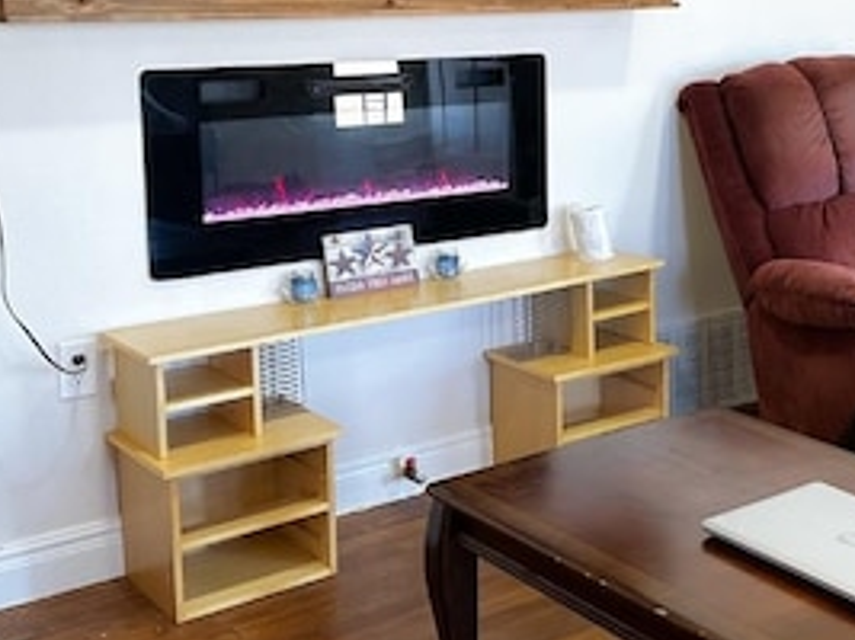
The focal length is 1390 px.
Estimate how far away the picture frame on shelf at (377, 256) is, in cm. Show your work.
Edge pixels: (322, 266), (415, 254)
Physical span ≈ 21.8 cm
Apparent span = sqrt((415 - 322)^2 + (266 - 254)^2) = 94 px
Depth = focal length * physical span / apparent span = 1390 * 21.8 / 94 = 322.4 cm
